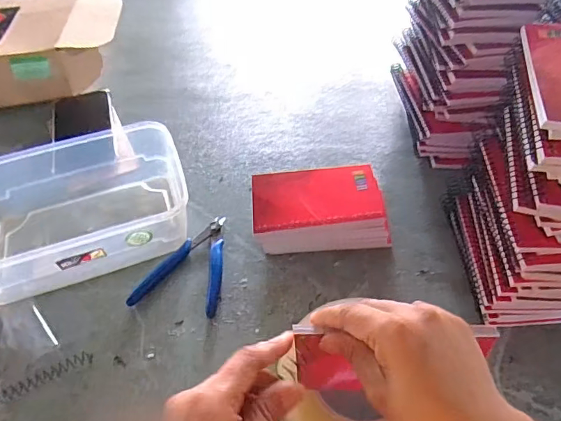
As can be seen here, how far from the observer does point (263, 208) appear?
478mm

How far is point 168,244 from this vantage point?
1.664ft

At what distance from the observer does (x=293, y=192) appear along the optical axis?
492mm

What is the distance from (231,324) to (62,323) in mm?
168

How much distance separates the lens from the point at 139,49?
0.83 meters

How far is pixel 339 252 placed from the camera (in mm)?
495

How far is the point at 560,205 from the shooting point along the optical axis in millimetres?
310

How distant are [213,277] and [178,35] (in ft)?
1.81

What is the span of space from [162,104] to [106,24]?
0.18 meters

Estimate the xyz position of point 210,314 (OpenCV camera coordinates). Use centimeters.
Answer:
(-6.7, 10.0, 45.6)

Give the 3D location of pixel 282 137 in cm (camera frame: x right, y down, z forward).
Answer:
(0.3, -10.0, 64.0)

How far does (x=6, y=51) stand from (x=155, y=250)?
0.44 metres

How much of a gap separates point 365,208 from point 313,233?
0.06m

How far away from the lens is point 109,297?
0.49m

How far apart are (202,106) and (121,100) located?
0.13m

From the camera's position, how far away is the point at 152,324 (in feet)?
1.51

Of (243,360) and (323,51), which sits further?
(323,51)

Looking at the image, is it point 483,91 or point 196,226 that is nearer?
point 483,91

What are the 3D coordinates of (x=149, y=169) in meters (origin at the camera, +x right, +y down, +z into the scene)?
(-0.167, -0.053, 0.610)

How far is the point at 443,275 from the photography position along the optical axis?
463 mm

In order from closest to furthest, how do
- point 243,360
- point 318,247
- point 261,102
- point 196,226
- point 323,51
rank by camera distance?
point 243,360, point 318,247, point 196,226, point 261,102, point 323,51

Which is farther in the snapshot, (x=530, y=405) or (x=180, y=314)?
(x=180, y=314)

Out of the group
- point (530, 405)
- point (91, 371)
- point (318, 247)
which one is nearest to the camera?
point (530, 405)
